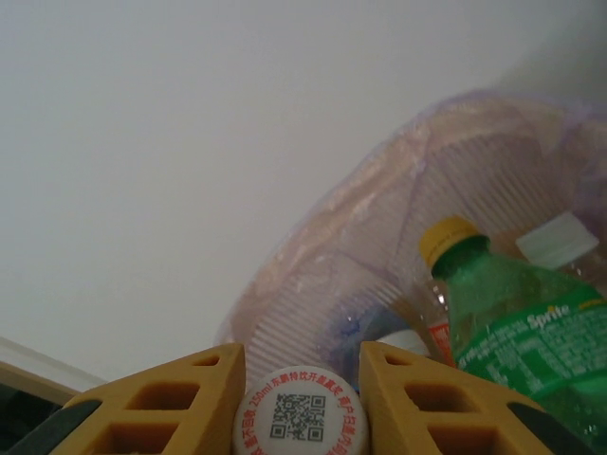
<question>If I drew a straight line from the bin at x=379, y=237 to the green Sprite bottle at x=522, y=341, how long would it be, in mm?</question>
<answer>143 mm</answer>
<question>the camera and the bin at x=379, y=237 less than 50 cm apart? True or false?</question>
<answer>true</answer>
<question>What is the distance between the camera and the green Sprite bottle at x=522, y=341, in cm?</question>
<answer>13.6 cm</answer>
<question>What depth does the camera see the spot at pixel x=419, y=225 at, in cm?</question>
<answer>26.6 cm</answer>
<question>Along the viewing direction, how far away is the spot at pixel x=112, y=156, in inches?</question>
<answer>17.5 in</answer>
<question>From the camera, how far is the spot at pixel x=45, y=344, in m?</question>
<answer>0.648 m</answer>
